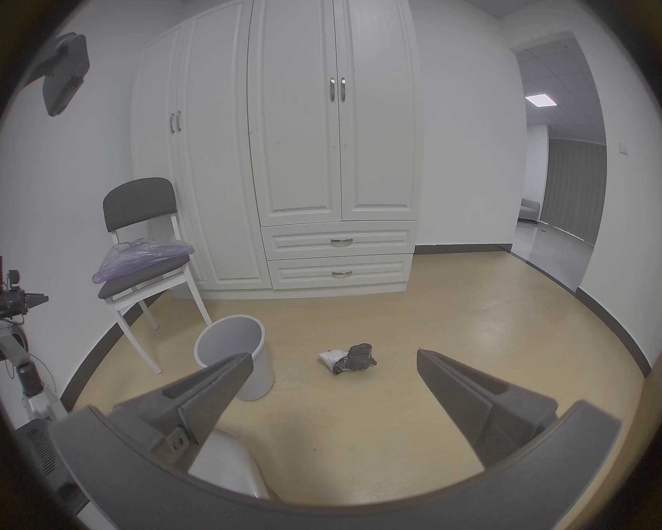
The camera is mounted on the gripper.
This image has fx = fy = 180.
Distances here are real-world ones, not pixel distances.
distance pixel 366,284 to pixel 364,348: 46cm
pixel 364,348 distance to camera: 60cm
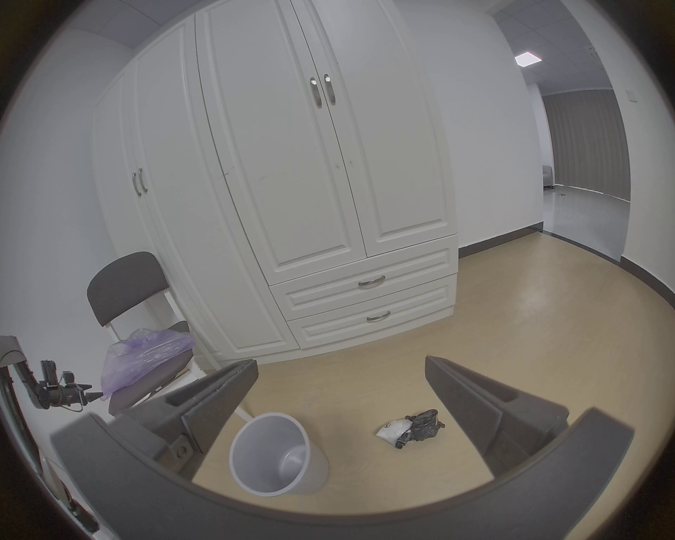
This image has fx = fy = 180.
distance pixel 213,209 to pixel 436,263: 89cm
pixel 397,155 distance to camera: 54cm
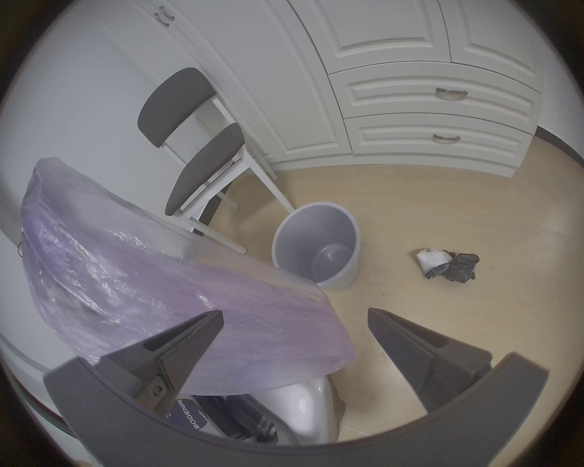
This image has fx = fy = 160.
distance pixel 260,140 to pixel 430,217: 87cm
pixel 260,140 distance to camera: 77cm
